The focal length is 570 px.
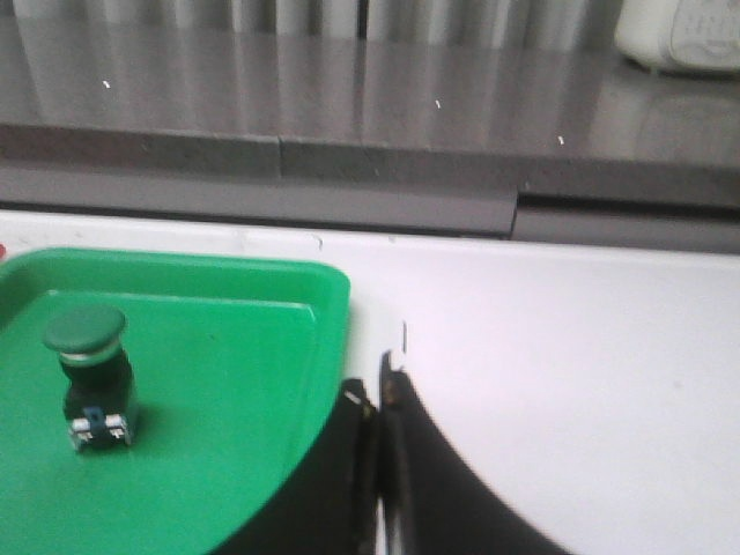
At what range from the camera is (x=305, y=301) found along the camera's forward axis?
438mm

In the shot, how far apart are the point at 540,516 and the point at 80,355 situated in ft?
0.789

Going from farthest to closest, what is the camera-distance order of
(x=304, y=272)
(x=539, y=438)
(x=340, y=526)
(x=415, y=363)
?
1. (x=304, y=272)
2. (x=415, y=363)
3. (x=539, y=438)
4. (x=340, y=526)

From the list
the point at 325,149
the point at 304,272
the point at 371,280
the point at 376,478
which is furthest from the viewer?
the point at 325,149

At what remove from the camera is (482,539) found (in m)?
0.062

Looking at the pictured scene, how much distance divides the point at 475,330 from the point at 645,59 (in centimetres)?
65.5

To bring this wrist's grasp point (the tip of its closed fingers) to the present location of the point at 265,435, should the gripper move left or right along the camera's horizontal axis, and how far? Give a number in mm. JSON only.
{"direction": "left", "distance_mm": 60}

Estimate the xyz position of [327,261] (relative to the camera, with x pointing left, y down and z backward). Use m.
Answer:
(0.034, -0.002, -0.508)

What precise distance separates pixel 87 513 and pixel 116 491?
0.052 feet

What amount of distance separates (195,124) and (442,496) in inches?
20.53

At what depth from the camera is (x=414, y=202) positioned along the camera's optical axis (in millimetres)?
550

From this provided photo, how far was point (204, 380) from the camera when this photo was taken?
361 millimetres

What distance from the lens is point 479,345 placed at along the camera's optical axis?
0.411 m

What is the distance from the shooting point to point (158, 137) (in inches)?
20.29

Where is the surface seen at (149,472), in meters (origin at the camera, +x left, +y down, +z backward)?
(0.112, 0.108, -0.297)

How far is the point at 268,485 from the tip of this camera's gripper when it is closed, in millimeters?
202

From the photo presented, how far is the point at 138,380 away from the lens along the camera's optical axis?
358 mm

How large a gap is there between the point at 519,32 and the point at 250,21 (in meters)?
0.510

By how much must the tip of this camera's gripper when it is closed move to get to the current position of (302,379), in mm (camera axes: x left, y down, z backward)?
(44, 42, -250)

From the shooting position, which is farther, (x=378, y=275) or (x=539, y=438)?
(x=378, y=275)

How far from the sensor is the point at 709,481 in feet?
1.021

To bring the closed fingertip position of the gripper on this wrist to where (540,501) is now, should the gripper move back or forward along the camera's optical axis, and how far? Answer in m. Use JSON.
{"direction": "forward", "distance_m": 0.181}

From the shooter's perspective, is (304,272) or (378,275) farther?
(378,275)

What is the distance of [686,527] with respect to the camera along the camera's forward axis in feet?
0.935

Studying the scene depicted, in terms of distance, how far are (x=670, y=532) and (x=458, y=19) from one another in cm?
98.0

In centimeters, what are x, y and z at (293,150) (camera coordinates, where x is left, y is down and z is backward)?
(6.6, -10.3, -51.7)
